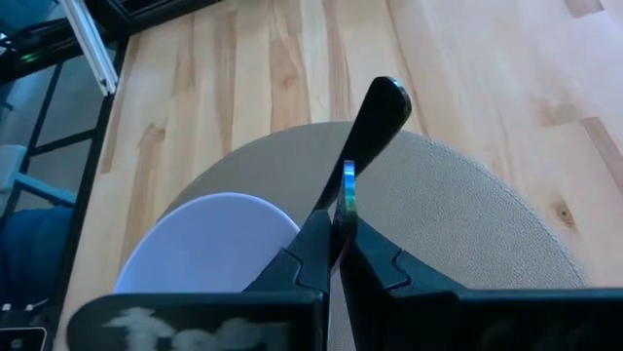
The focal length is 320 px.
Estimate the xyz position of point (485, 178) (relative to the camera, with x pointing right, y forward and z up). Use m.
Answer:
(0.133, 0.239, -0.005)

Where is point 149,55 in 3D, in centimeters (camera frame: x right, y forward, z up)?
(-22.6, 44.3, 16.5)

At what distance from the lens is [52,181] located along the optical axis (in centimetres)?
169.8

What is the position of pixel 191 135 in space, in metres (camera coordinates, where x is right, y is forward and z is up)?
(-0.133, 0.354, 0.042)

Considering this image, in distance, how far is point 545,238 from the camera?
0.693 ft

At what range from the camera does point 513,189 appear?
229 millimetres

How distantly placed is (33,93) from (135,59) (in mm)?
2429

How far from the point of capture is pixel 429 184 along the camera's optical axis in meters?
0.250

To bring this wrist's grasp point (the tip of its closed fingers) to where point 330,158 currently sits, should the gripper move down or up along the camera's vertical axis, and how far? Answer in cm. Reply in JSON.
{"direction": "up", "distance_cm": 3.1}

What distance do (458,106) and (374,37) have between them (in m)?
0.120

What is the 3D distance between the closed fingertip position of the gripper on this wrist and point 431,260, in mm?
148

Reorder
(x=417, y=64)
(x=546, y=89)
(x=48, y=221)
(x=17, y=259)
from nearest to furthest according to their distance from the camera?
(x=546, y=89)
(x=417, y=64)
(x=17, y=259)
(x=48, y=221)

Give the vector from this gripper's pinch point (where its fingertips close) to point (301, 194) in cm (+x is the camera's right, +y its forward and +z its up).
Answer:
(-1.8, 17.0, -0.1)

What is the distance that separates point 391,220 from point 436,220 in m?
0.033

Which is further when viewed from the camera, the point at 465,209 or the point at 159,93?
the point at 159,93

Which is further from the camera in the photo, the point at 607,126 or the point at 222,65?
the point at 222,65

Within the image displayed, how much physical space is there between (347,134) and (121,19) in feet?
1.292

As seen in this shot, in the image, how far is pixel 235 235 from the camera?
9.73 inches

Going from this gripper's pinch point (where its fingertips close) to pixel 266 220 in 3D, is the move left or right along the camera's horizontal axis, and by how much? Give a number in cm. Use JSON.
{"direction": "left", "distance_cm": 4.1}

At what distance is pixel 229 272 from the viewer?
0.255 m

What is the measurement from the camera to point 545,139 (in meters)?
0.236

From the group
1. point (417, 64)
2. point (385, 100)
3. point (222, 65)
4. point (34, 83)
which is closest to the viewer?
point (385, 100)

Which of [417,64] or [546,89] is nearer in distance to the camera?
[546,89]

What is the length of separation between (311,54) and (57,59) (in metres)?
0.446

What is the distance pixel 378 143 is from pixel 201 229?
6.83 inches

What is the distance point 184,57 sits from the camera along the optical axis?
1.363ft

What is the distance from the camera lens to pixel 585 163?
0.222 m
